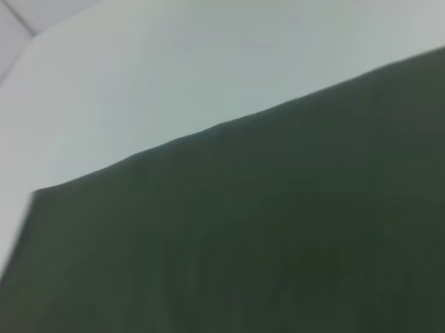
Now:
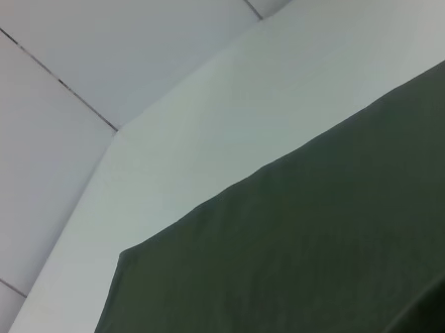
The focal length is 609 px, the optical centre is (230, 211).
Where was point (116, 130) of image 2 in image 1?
[34, 35]
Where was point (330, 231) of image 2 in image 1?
[307, 227]
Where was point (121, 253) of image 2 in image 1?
[32, 193]
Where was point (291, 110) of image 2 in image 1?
[260, 59]
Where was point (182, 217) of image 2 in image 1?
[112, 164]
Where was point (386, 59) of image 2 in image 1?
[386, 21]
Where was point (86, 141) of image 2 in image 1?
out of view
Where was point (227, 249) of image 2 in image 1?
[170, 220]
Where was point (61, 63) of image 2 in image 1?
out of view
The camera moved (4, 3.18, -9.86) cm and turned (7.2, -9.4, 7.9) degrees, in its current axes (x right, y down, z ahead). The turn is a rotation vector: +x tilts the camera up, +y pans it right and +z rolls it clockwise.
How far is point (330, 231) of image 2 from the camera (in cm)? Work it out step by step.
In image 1: (307, 227)
Lens distortion: small
With the camera's turn undone = (307, 227) rotated by (-7.2, 9.4, -7.9) degrees = (420, 288)
Disparity in x = 420 - 330 = 90 px
Pixels from centre = 420 - 230 = 190 px
Depth = (focal length × move right - pixels from centre × move ahead) / disparity = (609 × 4 - 190 × (-9.86)) / 90 = (2436 - (-1873.4)) / 90 = 4309.4 / 90 = 47.9 cm
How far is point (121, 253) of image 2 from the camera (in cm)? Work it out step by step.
In image 1: (32, 193)
Lens distortion: small
With the camera's turn undone = (32, 193) rotated by (-7.2, 9.4, -7.9) degrees = (141, 289)
Disparity in y = 289 - 253 = 36 px
Pixels from centre = 289 - 211 = 78 px
Depth = (focal length × move down - pixels from centre × move ahead) / disparity = (609 × 3.18 - 78 × (-9.86)) / 36 = (1936.62 - (-769.08)) / 36 = 2705.7 / 36 = 75.2 cm
